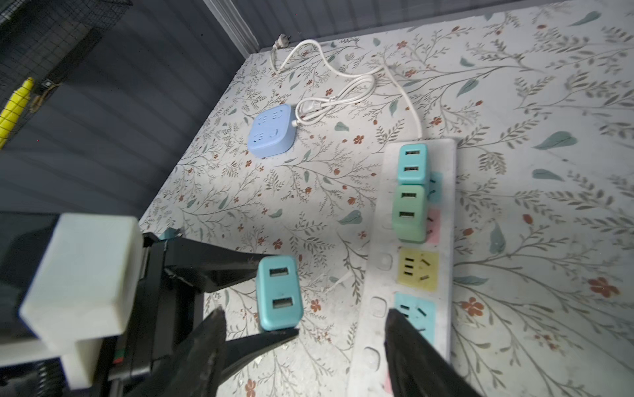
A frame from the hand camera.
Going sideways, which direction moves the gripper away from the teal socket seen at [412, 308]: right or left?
left

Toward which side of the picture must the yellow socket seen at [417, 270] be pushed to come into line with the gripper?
left

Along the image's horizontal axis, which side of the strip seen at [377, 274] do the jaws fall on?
left

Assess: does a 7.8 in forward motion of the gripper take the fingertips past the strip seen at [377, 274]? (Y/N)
Y

